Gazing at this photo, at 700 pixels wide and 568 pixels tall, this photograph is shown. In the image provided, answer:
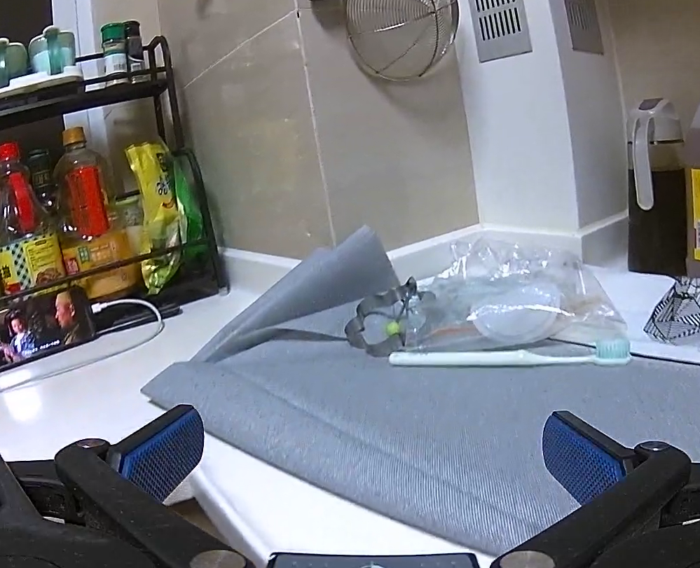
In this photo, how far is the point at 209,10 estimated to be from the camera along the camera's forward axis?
0.645 meters

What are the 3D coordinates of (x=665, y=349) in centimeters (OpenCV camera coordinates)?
(23.1, 4.8, 33.5)

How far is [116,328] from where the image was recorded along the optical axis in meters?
0.672

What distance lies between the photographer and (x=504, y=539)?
7.78 inches

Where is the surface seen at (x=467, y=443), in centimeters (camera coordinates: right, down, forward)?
(6.4, 8.8, 27.4)

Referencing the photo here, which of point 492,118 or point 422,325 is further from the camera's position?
point 492,118

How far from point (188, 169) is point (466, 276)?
0.502 metres

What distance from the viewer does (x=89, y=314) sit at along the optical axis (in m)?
0.655

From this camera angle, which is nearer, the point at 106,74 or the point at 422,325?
the point at 422,325

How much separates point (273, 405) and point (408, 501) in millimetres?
138

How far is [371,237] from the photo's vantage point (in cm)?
54.7

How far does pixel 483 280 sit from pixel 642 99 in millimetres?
366

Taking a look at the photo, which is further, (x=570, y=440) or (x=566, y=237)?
(x=566, y=237)

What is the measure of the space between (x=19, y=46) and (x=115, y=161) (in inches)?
11.13

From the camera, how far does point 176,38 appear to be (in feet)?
2.517

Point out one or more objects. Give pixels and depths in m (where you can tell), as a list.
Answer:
- metal cutter (387, 319): 0.470 m
- toothbrush (506, 357): 0.377 m
- crumpled clear plastic bag (513, 284)
- grey mat (450, 438): 0.283 m

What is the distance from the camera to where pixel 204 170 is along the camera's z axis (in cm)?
78.8

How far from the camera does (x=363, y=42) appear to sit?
1.703 feet
